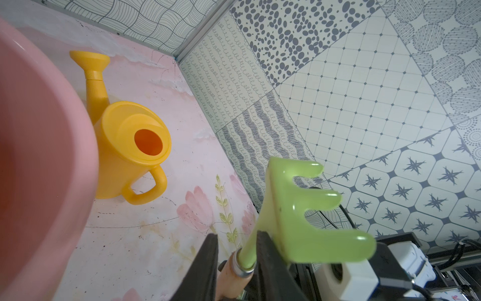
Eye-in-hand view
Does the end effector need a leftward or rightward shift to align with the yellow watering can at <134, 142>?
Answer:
left
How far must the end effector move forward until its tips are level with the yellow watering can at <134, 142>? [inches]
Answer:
5.3 inches
